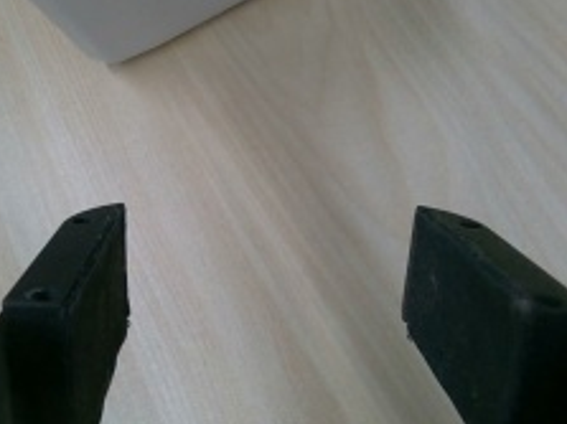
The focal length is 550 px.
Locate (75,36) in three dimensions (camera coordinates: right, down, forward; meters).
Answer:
(-0.072, -0.061, 0.183)

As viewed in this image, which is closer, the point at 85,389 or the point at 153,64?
the point at 85,389

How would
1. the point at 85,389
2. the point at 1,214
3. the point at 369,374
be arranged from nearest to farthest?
the point at 85,389, the point at 369,374, the point at 1,214

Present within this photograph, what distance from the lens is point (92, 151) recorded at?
209mm

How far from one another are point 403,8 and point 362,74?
0.097 feet

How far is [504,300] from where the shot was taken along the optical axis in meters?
0.078

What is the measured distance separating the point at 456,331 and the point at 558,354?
18 millimetres

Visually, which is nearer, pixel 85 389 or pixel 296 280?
pixel 85 389

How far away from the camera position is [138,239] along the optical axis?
20.1 cm

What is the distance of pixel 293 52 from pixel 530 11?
84mm

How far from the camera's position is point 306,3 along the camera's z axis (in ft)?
0.701

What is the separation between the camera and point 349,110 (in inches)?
8.04

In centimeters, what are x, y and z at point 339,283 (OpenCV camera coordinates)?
(1.8, 2.4, 19.3)

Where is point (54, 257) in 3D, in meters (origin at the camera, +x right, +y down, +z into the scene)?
(-0.034, 0.007, 0.079)

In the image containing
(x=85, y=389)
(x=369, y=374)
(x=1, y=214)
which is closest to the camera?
(x=85, y=389)

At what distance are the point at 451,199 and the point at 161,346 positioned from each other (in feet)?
0.369

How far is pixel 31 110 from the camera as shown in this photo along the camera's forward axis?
0.214m

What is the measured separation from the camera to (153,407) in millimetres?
189

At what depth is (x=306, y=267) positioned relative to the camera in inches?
7.67

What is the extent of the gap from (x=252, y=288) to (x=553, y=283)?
0.126m

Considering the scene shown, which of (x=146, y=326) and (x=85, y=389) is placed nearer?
(x=85, y=389)

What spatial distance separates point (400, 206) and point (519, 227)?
38 mm

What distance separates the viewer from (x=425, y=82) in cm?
20.4
